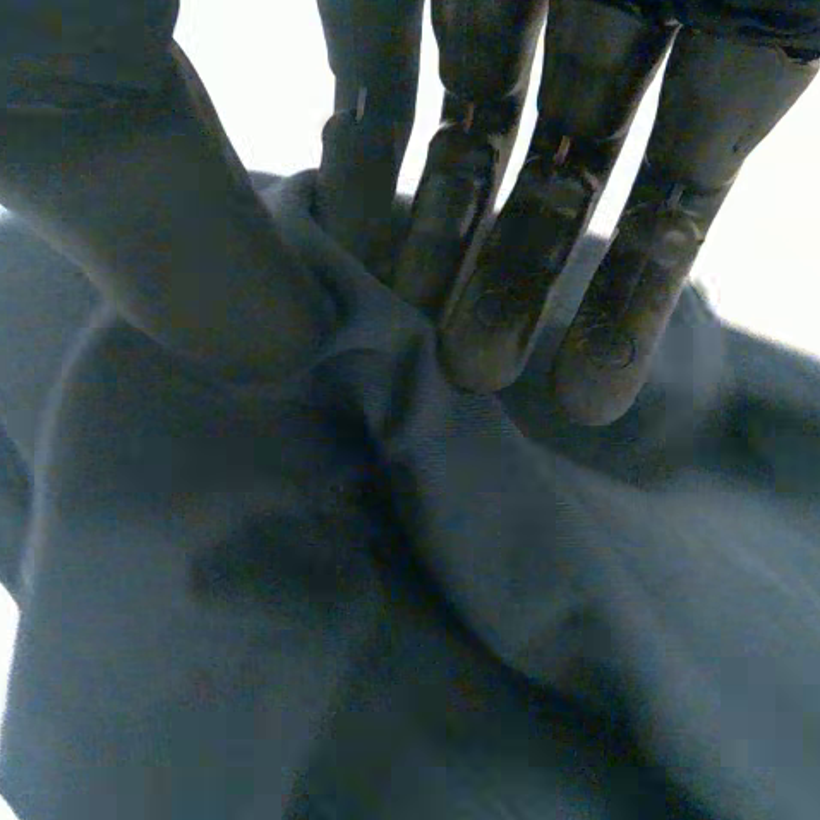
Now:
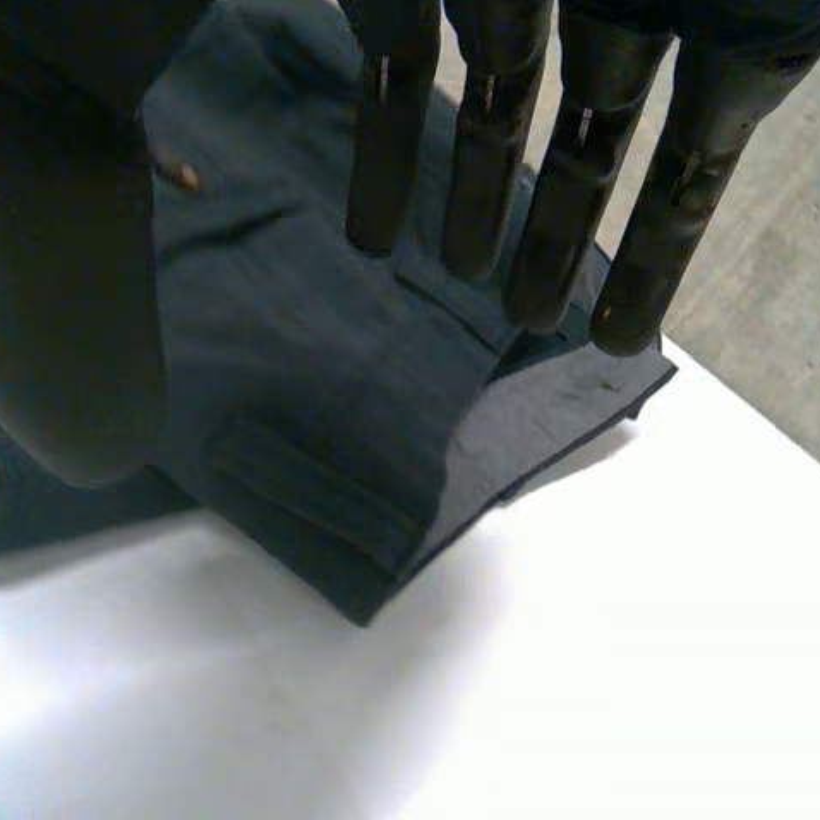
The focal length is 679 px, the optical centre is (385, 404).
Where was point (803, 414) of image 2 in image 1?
out of view
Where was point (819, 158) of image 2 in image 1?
out of view
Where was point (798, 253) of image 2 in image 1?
out of view
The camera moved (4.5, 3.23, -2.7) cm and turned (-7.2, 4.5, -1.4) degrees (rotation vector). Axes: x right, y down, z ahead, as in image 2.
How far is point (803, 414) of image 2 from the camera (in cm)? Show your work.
Match in image 1: out of view, so can't triangulate
Estimated depth ~ 55.8 cm
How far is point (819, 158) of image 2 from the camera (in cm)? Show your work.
Match in image 1: out of view, so can't triangulate
Estimated depth ~ 53.4 cm
